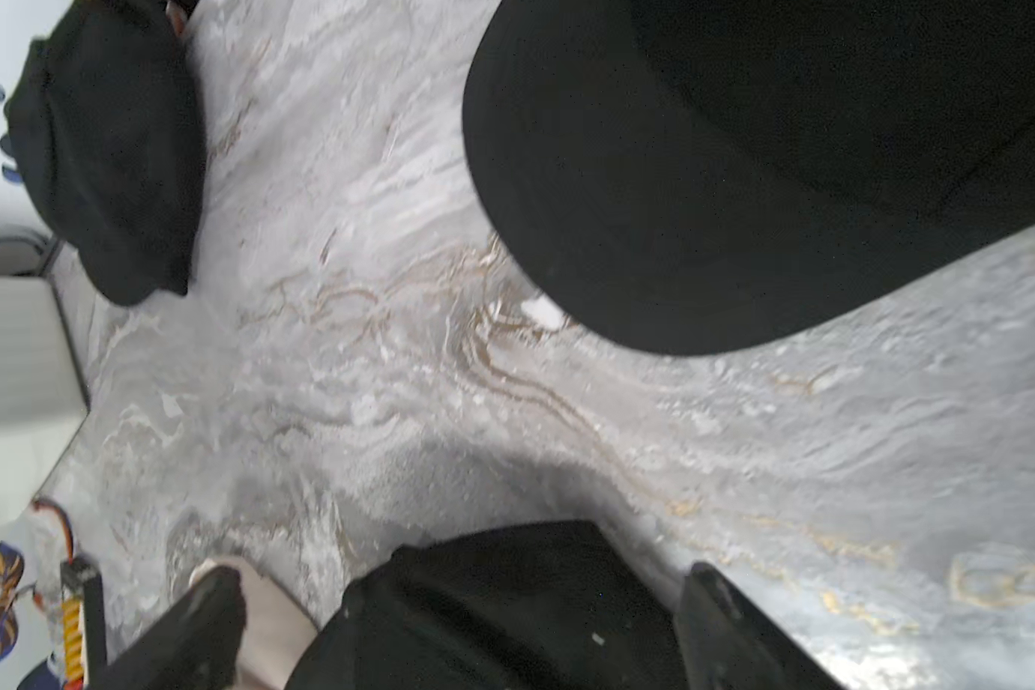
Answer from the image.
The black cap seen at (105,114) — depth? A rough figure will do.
~32 cm
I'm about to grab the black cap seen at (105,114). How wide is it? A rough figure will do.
~12 cm
